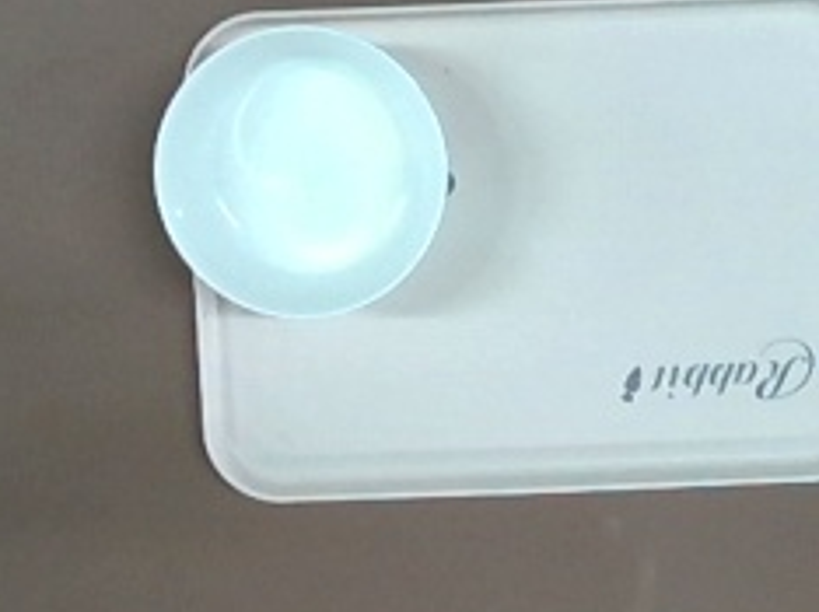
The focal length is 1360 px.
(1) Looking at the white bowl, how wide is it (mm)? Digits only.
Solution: 119
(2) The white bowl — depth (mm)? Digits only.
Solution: 584
